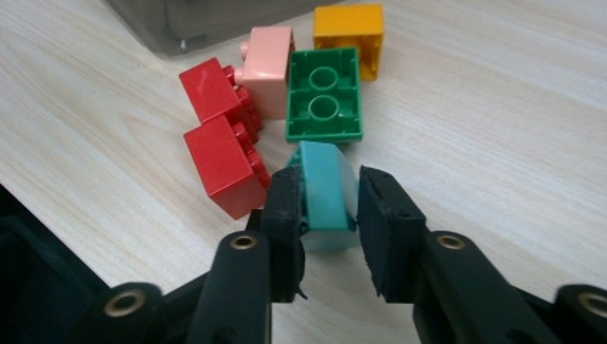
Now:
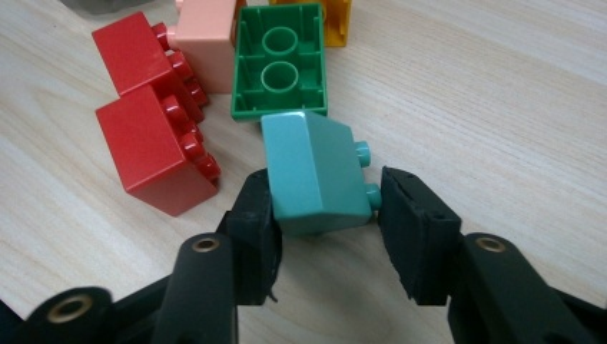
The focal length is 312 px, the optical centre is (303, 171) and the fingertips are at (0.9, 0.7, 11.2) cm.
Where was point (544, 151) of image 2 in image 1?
[553, 170]
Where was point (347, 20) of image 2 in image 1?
[378, 59]
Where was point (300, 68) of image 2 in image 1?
[339, 99]
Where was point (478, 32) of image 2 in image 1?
[493, 66]
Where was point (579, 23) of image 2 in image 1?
[586, 57]
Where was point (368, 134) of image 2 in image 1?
[396, 154]
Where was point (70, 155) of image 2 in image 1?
[152, 168]
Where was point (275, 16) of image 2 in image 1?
[319, 58]
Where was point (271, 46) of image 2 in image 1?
[316, 82]
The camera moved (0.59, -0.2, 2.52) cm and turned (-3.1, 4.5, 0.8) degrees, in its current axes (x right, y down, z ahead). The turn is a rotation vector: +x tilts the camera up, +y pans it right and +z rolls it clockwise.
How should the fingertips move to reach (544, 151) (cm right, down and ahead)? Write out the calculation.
In image 1: (553, 170)
Lens distortion: small
With the camera's turn undone = (553, 170) rotated by (3.1, -4.5, -0.8) degrees = (515, 150)
Disparity in x = 515 - 544 = -29 px
Pixels from centre = 515 - 303 = 212 px
Depth = (focal length * move right - pixels from centre * move ahead) / disparity = (312 * 0.59 - 212 * 2.52) / (-29) = (184.08 - 534.24) / (-29) = -350.16 / (-29) = 12.1 cm
Right of the camera ≈ 9.5 cm
Down from the camera ≈ -0.8 cm
From the fingertips = (right, down, depth) - fingertips = (9.5, -0.8, 12.1) - (0.9, 0.7, 11.2) = (8.6, -1.5, 0.9) cm
Between the fingers? no
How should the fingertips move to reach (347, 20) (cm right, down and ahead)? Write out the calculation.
In image 1: (378, 59)
Lens distortion: small
With the camera's turn undone = (378, 59) rotated by (3.1, -4.5, -0.8) degrees = (352, 41)
Disparity in y = 41 - 20 = 21 px
Pixels from centre = 41 - 171 = -130 px
Depth = (focal length * move down - pixels from centre * move ahead) / disparity = (312 * (-0.2) - (-130) * 2.52) / 21 = (-62.4 - (-327.6)) / 21 = 265.2 / 21 = 12.6 cm
Right of the camera = (x - centre x) * depth / focal length = (347 - 303) * 12.6 / 312 = 1.8 cm
Down from the camera = (y - centre y) * depth / focal length = (20 - 171) * 12.6 / 312 = -6.1 cm
From the fingertips = (right, down, depth) - fingertips = (1.8, -6.1, 12.6) - (0.9, 0.7, 11.2) = (0.9, -6.8, 1.4) cm
Between the fingers? no
